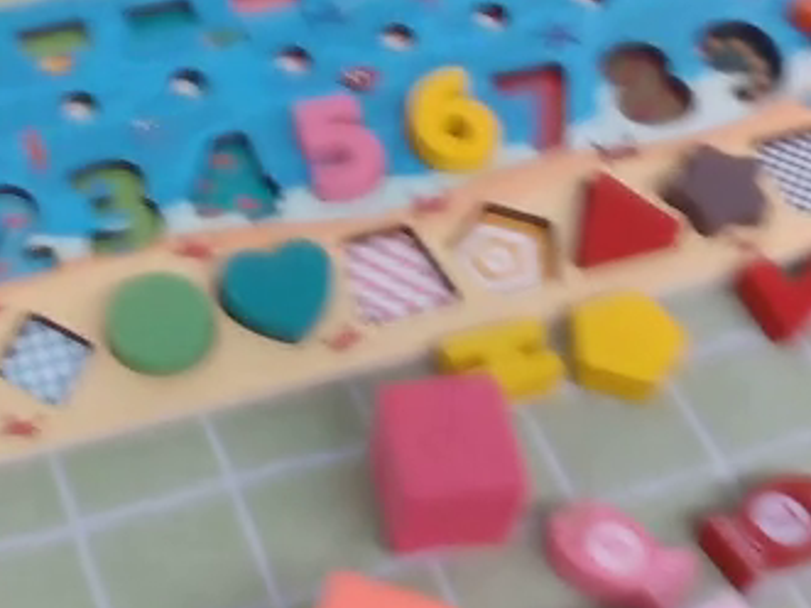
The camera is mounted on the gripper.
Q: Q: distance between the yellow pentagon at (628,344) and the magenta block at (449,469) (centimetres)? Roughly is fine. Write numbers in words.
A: Nine centimetres
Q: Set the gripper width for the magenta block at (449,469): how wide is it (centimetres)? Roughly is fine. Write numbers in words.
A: Four centimetres
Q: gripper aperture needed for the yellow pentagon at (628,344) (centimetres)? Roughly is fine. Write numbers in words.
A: Four centimetres
